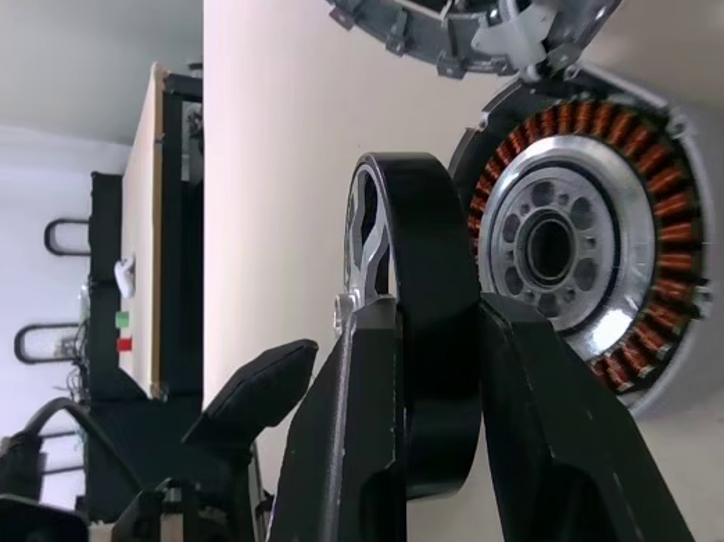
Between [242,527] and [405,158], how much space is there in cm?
17.1

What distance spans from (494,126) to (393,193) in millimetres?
70

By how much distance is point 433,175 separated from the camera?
109 mm

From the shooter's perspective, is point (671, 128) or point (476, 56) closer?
point (671, 128)

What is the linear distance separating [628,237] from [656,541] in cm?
7.8

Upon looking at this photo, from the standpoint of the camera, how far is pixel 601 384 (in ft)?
0.229

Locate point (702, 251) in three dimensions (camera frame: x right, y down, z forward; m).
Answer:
(0.067, -0.004, 0.105)

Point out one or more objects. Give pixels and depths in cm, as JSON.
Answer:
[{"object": "motor housing", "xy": [588, 247], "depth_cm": 13.0}]

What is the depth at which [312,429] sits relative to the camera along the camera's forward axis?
2.66 inches

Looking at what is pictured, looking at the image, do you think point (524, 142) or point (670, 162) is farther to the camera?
point (524, 142)

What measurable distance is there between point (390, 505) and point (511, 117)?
0.402ft

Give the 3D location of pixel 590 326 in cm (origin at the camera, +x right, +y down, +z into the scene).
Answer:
(5.5, 1.3, 13.0)

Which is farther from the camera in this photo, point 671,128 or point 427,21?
point 427,21

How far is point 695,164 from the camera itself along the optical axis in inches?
4.01

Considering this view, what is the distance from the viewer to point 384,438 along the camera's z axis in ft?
0.208

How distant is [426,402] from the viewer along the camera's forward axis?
3.54 inches

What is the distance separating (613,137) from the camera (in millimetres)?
124

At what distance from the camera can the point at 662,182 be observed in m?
0.113
